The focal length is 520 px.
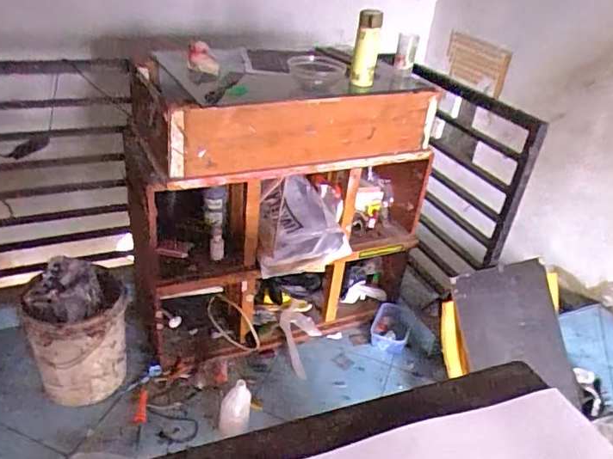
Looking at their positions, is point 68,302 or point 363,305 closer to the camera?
point 68,302

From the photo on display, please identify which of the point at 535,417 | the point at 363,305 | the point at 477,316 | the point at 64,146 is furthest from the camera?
the point at 363,305

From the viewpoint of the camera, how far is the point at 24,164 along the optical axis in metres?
1.942

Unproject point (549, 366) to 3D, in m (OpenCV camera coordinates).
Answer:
(0.804, 0.455, 1.763)

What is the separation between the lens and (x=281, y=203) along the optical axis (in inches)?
71.66

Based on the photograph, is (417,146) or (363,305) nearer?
(417,146)

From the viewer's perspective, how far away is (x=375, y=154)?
5.323 ft

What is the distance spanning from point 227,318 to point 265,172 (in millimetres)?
640

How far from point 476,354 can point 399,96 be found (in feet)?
2.937

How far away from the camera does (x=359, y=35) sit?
1316 millimetres

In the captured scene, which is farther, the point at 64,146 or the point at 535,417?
the point at 64,146

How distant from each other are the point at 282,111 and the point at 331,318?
944 millimetres

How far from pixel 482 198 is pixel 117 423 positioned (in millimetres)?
1446

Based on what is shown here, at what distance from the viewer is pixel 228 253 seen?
66.84 inches

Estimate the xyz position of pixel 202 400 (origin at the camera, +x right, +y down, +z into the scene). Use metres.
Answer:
(-0.332, 0.550, 1.662)

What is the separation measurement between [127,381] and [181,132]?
33.84 inches

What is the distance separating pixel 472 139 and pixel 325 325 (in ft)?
4.009

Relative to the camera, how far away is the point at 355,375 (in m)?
1.909

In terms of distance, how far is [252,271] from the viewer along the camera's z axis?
1.673 m

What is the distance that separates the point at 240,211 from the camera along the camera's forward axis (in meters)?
1.606

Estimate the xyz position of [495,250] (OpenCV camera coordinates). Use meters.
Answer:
(0.579, 0.065, 1.627)

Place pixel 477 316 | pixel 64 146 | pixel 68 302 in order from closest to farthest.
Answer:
pixel 68 302
pixel 477 316
pixel 64 146

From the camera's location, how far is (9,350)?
6.029 feet
